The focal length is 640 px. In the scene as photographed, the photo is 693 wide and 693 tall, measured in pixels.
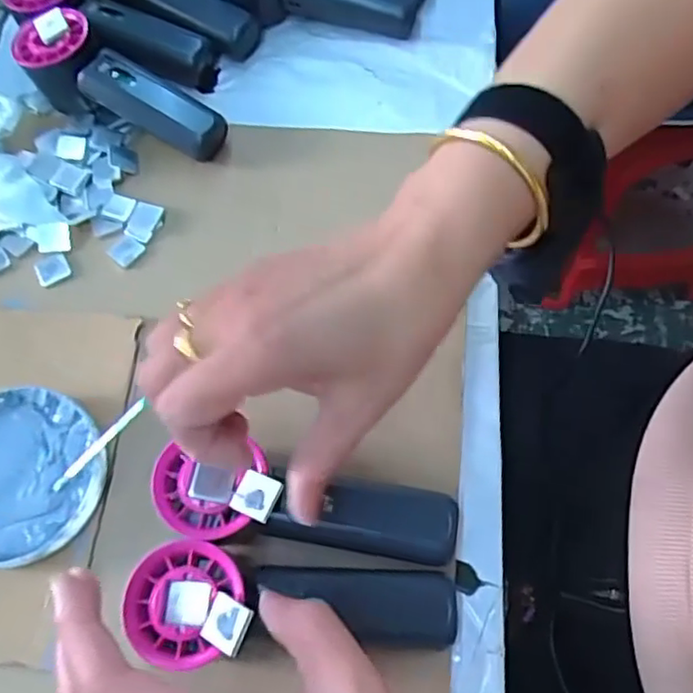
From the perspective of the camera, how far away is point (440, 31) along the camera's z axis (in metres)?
0.507

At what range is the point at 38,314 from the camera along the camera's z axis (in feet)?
1.402

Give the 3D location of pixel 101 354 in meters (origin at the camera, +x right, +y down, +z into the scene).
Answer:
(-0.157, 0.005, 0.415)

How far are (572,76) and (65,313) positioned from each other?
1.110ft

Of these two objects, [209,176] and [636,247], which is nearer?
[209,176]

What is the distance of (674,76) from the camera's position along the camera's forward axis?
305mm

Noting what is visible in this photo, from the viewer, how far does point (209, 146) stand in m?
0.464

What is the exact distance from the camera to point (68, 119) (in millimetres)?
495

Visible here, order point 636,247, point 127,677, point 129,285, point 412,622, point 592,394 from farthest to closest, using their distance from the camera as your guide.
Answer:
point 636,247
point 592,394
point 129,285
point 412,622
point 127,677

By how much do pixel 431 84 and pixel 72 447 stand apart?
361 millimetres

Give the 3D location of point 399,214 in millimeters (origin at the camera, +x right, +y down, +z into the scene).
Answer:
(22, -55, 269)

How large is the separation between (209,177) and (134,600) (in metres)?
0.292

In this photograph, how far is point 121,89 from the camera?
45.4cm

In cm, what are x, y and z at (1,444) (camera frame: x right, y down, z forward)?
(-20.5, 5.8, 38.7)

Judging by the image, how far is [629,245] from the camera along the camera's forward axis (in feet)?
4.362

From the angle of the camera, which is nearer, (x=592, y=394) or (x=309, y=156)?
(x=309, y=156)

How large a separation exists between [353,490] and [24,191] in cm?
31.9

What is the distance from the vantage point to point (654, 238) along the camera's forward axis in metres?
1.304

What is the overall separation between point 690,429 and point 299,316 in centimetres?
22.9

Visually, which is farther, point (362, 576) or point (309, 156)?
point (309, 156)

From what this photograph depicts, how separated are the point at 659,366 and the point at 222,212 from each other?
394mm

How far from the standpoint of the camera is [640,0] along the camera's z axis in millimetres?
296

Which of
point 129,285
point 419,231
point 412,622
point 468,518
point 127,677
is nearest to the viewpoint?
point 127,677
